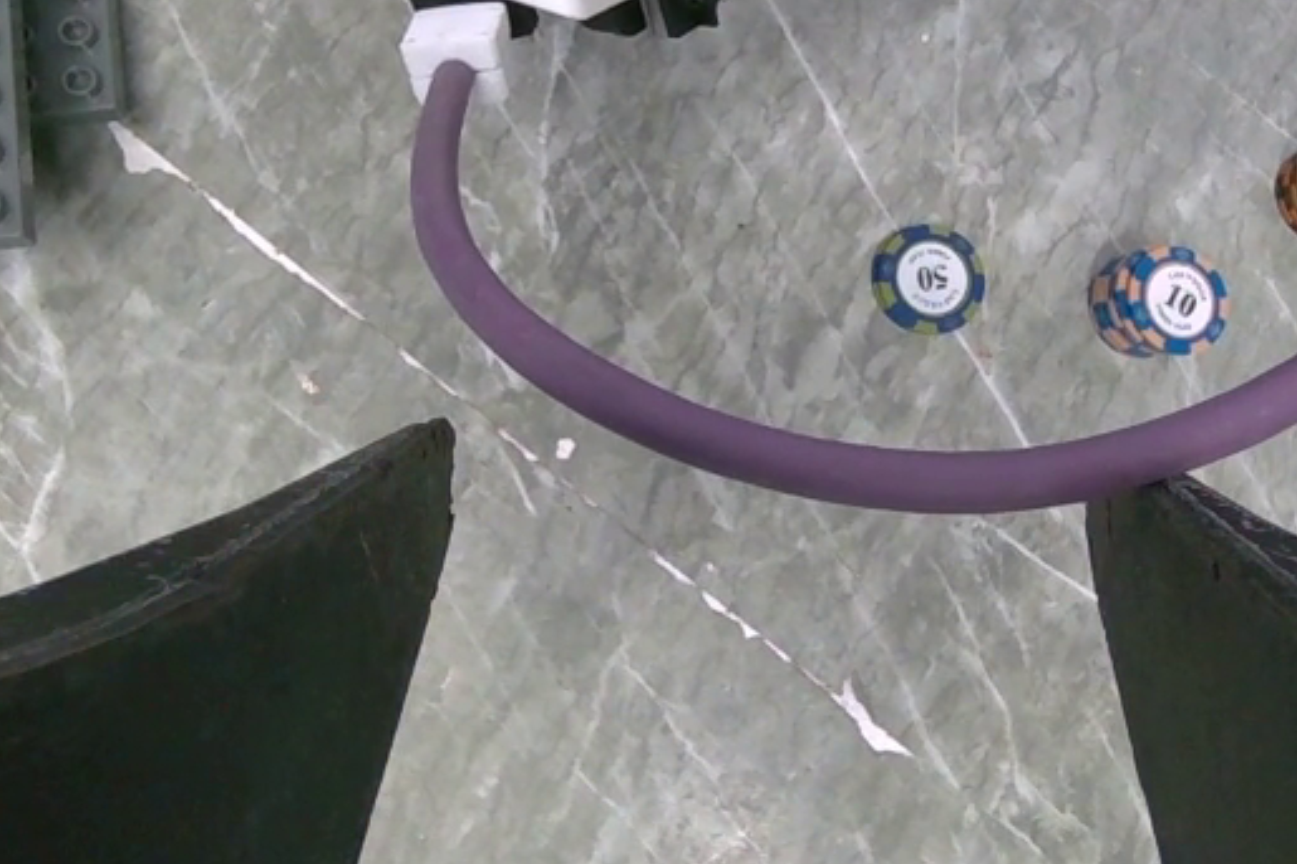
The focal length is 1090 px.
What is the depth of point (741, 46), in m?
0.396
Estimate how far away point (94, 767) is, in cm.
7.5
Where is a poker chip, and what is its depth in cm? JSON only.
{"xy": [928, 270], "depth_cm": 38.9}
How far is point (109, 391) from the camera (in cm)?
32.6
